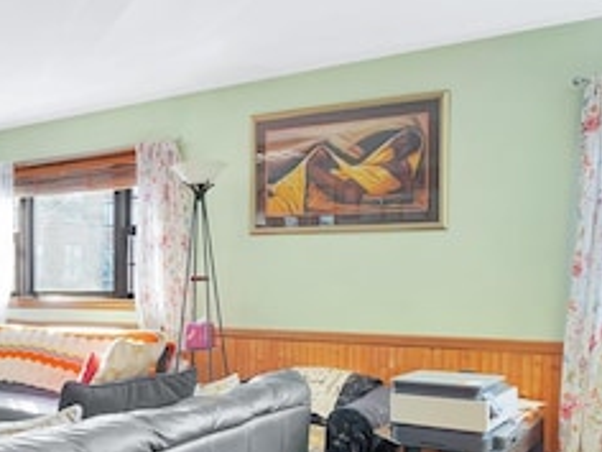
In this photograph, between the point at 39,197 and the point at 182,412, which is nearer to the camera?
the point at 182,412

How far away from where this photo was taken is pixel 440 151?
397 cm

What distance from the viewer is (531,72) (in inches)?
152

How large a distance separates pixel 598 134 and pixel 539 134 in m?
0.26

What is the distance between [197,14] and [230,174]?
4.45 feet

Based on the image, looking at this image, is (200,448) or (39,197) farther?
(39,197)

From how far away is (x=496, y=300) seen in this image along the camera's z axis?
3851mm

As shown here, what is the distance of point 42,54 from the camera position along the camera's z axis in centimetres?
362

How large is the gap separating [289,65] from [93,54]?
1.11m

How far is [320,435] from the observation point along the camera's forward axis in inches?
132

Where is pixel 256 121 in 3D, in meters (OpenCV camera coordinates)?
(-0.31, -0.62, 4.39)

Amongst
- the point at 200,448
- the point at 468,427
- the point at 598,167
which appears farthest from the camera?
the point at 598,167

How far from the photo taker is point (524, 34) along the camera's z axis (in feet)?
12.8

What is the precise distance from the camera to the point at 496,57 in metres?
3.93

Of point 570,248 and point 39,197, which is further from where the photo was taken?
point 39,197

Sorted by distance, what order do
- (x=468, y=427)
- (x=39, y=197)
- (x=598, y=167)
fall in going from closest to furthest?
(x=468, y=427) → (x=598, y=167) → (x=39, y=197)

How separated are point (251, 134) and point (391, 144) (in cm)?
84

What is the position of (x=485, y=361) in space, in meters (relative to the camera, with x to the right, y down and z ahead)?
(0.85, 0.69, 3.83)

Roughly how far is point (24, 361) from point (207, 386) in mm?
1427

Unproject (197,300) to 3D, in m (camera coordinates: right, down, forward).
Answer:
(-0.67, 0.47, 4.46)

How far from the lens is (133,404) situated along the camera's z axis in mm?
2261

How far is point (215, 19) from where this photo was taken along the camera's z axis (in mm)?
3339

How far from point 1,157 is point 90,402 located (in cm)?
364
